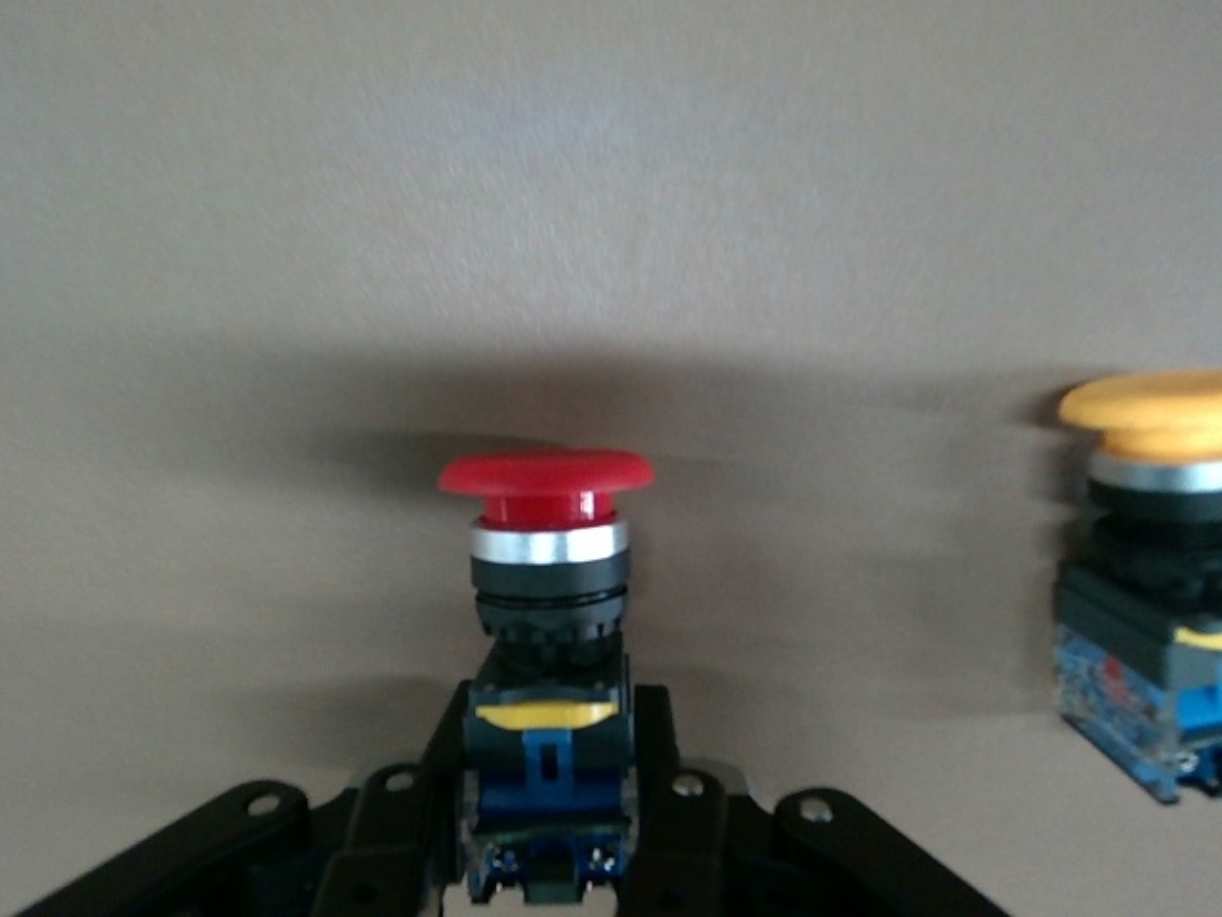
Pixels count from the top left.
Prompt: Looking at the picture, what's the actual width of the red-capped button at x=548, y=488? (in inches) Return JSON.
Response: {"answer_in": 0.5}

